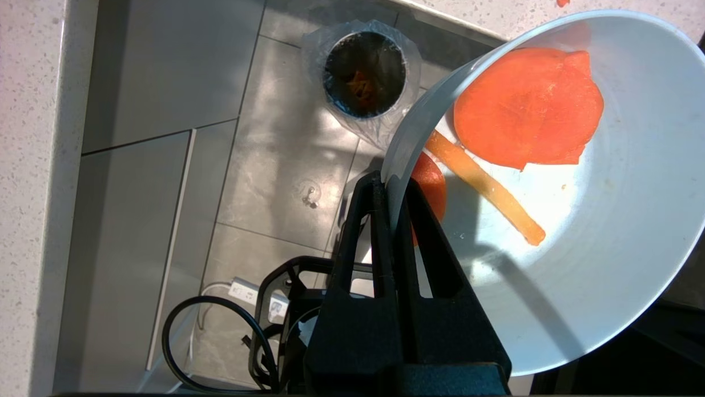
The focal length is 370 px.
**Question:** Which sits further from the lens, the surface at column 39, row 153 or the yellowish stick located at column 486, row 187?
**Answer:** In terms of distance to the camera, between the yellowish stick located at column 486, row 187 and the surface at column 39, row 153 the larger belongs to the surface at column 39, row 153.

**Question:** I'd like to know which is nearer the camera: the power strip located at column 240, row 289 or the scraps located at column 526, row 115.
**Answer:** In this photo, of the power strip located at column 240, row 289 and the scraps located at column 526, row 115, the one closer to the camera is the scraps.

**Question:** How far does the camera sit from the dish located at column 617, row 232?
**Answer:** From the look of it, the dish located at column 617, row 232 is 158 millimetres from the camera.

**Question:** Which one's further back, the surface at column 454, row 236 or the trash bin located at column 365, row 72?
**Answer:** Of the surface at column 454, row 236 and the trash bin located at column 365, row 72, the one sitting further away is the trash bin located at column 365, row 72.

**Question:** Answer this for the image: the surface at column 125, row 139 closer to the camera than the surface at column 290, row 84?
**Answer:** yep

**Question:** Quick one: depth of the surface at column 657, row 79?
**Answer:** The distance from the camera to the surface at column 657, row 79 comes out to 120 millimetres.

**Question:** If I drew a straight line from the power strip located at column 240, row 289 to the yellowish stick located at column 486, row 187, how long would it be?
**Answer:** The distance from the power strip located at column 240, row 289 to the yellowish stick located at column 486, row 187 is 1232 millimetres.

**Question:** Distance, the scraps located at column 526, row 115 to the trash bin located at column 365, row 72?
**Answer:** The direct distance between the scraps located at column 526, row 115 and the trash bin located at column 365, row 72 works out to 853 millimetres.

